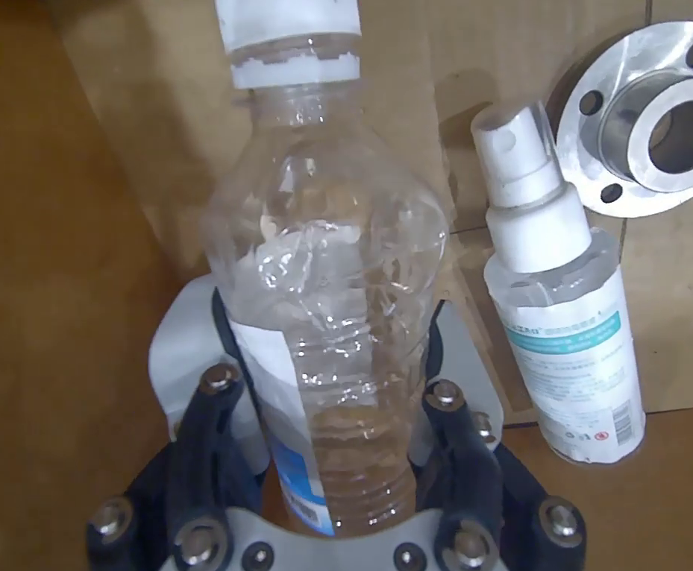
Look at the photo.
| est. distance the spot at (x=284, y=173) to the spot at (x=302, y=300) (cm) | 3 |
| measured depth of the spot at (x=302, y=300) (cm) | 8 |
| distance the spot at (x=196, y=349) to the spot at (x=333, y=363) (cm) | 4 |
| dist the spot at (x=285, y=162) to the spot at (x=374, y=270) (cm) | 3 |
